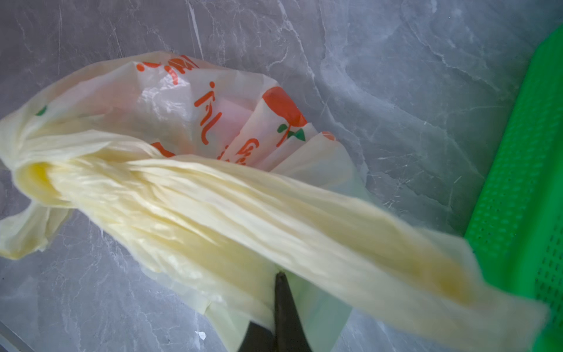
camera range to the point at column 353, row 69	10.2 in
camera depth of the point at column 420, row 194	9.1 in
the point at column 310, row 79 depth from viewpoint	10.4 in
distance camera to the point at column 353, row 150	9.6 in
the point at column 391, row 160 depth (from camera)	9.4 in
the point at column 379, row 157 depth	9.5 in
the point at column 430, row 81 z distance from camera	9.8 in
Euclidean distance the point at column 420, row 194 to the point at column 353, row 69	6.6 in
